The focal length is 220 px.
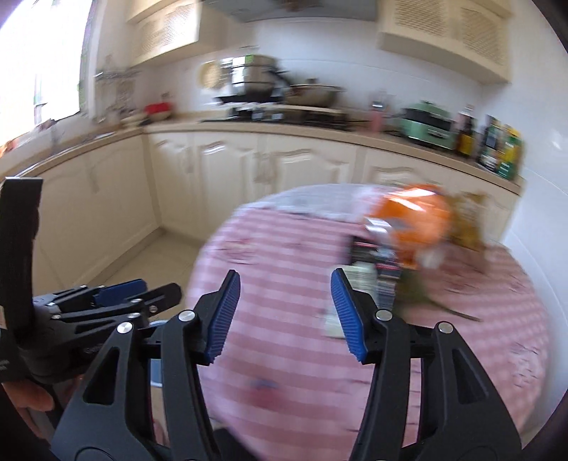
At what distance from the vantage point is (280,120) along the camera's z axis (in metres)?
0.916

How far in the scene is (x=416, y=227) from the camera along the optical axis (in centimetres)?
20.9

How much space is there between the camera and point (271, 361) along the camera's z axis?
0.476 ft

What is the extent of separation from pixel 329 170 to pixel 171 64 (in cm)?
173.0

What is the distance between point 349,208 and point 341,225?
0.062 m

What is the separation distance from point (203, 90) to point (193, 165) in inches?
32.49

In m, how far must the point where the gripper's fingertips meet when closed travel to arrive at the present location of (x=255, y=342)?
0.077

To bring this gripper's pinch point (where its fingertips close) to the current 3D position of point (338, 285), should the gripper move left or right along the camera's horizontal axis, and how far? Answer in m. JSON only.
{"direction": "right", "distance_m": 0.025}

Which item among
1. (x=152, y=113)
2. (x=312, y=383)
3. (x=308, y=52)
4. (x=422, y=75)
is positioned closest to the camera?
(x=312, y=383)

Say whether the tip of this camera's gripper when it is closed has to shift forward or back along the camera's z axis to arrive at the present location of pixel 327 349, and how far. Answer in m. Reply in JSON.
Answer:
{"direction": "forward", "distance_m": 0.027}

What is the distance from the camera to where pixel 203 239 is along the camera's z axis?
129.4 cm

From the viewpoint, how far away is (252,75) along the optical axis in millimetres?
963

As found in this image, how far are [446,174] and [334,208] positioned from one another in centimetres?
63.9

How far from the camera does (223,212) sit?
1136mm

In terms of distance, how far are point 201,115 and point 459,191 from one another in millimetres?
1765

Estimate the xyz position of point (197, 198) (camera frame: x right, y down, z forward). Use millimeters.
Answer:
(-491, -112, 1154)

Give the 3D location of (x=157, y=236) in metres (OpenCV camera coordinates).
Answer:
(-0.924, 0.130, 1.388)

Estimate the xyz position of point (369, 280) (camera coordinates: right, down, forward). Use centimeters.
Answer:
(8.4, 6.1, 20.1)

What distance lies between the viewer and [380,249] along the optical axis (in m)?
0.231

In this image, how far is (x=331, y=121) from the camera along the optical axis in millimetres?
1020

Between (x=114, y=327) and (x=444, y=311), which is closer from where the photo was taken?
(x=114, y=327)

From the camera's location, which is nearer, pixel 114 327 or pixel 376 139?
pixel 114 327

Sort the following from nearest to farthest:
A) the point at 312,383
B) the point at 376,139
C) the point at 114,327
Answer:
the point at 114,327
the point at 312,383
the point at 376,139

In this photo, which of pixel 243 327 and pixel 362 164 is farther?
pixel 362 164

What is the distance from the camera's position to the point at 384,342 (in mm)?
60

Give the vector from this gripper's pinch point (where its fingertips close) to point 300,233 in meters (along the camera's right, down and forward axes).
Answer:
(0.021, -0.016, 0.181)

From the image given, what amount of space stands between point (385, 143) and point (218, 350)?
82.8 centimetres
